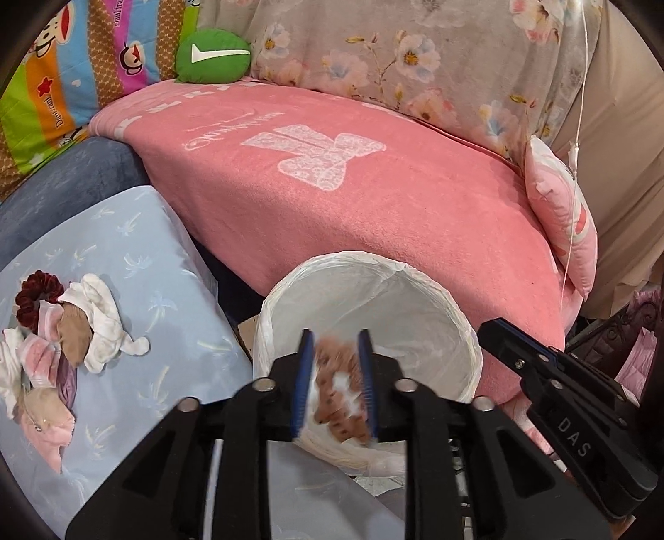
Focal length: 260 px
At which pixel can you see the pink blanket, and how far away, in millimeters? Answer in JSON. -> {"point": [374, 200], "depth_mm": 369}
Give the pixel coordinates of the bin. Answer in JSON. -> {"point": [465, 332]}
